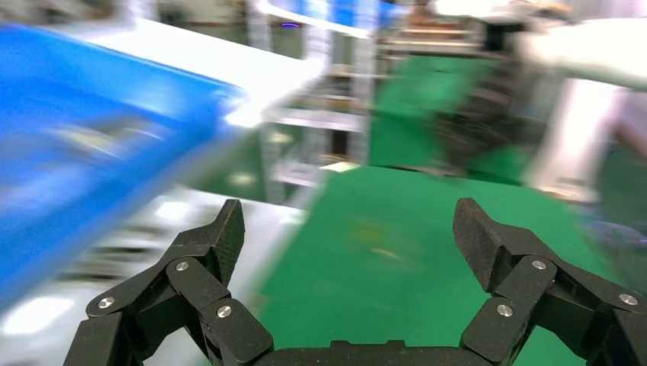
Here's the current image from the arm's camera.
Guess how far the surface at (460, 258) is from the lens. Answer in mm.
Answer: Roughly 599 millimeters.
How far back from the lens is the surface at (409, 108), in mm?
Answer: Roughly 1216 millimeters.
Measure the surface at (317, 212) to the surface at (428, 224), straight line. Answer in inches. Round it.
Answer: Roughly 9 inches.
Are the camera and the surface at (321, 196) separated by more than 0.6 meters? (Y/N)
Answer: Y.
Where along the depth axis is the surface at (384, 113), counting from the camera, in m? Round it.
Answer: Roughly 1.21 meters.
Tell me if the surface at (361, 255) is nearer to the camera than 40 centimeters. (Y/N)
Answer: N.
